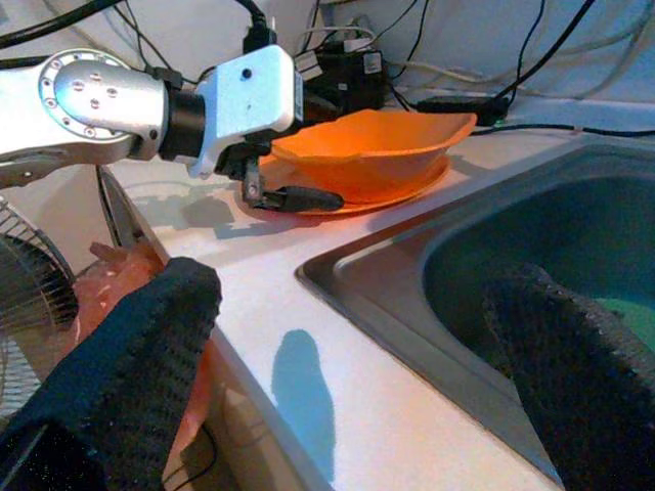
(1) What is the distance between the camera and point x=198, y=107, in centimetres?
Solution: 27.8cm
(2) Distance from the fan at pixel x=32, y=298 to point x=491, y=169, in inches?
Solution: 21.9in
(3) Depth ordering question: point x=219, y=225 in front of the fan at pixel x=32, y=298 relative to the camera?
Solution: Yes
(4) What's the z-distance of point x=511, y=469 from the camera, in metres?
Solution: 0.158m
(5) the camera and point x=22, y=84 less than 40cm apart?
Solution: Yes
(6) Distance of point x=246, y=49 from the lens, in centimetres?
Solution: 28.9cm
